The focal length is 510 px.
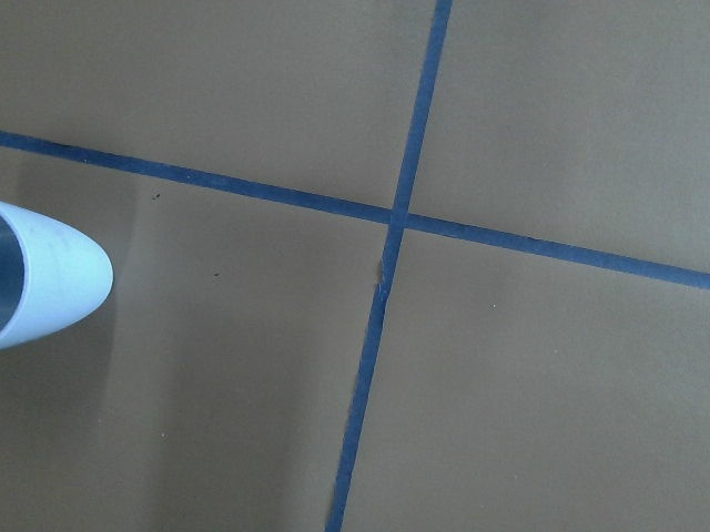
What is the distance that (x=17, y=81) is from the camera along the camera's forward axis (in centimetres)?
34.1

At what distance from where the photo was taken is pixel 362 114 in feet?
1.10

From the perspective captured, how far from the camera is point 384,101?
33.6cm

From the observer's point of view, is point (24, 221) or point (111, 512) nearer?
point (24, 221)

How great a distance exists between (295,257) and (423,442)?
148mm

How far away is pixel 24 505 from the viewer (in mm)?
341

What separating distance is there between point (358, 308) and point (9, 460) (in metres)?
0.26

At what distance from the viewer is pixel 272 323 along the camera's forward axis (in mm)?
338

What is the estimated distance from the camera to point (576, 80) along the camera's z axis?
1.095ft

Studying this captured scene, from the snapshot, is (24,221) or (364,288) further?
(364,288)

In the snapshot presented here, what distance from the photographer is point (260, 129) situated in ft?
1.11

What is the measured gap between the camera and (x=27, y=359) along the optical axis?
13.41 inches

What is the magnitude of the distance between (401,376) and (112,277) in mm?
200

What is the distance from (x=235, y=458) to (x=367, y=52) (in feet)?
0.92

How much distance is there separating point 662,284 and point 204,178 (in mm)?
307

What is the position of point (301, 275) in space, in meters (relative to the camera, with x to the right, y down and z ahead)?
(-0.036, 0.007, 0.337)

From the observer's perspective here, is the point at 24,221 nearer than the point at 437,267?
Yes

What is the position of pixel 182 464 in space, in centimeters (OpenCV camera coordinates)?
(-11.5, 13.3, 33.9)

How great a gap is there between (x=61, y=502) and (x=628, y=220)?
1.373 ft

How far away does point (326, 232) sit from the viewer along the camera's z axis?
1.106 feet

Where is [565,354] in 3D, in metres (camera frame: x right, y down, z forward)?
(0.136, 0.059, 0.335)
